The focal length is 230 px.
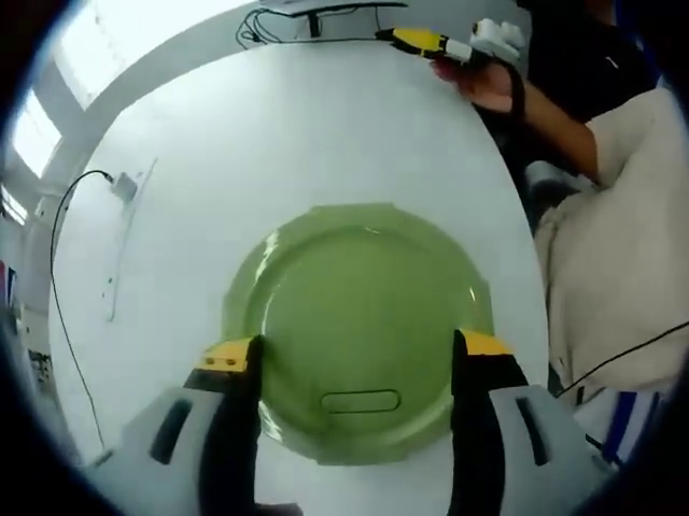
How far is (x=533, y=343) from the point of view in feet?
0.567

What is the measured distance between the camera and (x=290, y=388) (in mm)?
103

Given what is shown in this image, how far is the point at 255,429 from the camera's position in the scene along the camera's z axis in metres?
0.065

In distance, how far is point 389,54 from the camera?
38.4cm

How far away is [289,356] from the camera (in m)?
0.109

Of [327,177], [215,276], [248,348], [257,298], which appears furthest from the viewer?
[327,177]

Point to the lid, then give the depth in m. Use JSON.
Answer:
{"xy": [361, 328], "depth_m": 0.115}

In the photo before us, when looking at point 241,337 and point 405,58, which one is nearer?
point 241,337

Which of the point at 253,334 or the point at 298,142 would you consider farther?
the point at 298,142

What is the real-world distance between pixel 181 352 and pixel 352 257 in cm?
21.9

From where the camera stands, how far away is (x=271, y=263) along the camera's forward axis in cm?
12.4

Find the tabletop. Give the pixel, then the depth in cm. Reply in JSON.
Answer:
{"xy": [281, 129], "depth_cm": 27.8}

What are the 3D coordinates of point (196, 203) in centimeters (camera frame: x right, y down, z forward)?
(-19.8, -5.4, 23.7)

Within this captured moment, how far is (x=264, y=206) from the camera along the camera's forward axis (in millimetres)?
232

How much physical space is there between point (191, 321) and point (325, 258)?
0.182 metres

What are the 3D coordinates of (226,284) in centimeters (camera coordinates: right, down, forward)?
(-12.6, 3.9, 20.2)

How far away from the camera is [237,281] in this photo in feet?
0.407

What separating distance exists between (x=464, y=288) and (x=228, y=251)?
0.715 feet

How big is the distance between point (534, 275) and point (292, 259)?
0.258m
